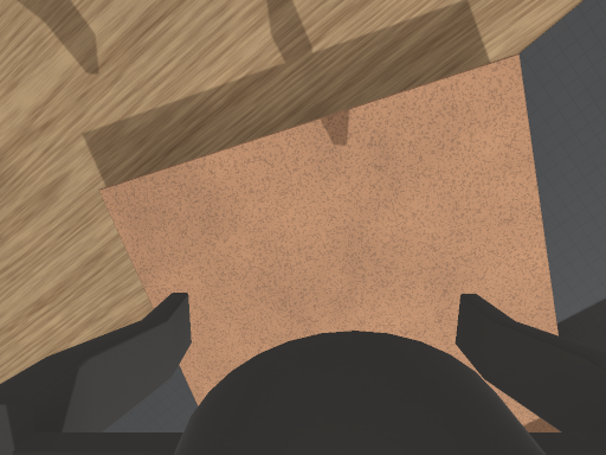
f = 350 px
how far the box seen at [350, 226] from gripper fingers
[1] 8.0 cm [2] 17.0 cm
1
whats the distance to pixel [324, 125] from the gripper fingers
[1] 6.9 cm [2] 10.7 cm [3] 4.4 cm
2
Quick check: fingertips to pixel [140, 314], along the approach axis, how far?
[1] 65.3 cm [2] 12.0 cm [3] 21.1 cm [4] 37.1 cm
2
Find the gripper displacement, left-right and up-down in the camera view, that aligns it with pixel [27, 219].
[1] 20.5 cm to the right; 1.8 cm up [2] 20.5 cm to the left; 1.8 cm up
2
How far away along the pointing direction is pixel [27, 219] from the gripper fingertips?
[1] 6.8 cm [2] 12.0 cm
2
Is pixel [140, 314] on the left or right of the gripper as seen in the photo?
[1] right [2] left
2
